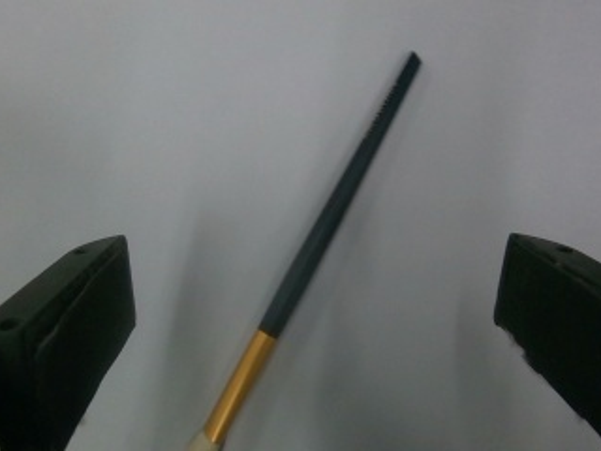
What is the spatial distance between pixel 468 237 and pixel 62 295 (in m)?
0.125

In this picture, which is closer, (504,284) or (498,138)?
(504,284)

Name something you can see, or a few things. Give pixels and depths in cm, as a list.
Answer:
- brush handle (333, 202): 13.8 cm

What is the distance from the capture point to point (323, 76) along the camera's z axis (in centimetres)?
14.5

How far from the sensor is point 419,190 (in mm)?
144

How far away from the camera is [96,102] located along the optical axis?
0.449 ft

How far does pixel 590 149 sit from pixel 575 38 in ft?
0.137

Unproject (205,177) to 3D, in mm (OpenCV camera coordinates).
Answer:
(-33, -16, 138)

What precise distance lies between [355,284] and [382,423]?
0.150ft

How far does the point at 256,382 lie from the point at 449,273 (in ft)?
0.244

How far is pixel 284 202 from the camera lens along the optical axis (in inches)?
5.49

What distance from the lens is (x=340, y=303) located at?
13.8cm

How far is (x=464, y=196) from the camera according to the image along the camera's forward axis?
5.73 inches

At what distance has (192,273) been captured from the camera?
0.134 m

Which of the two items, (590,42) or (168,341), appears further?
(590,42)

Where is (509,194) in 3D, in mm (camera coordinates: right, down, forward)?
(73, -11, 147)

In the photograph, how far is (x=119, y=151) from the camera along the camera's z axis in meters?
0.136

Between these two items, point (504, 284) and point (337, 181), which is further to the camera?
point (337, 181)
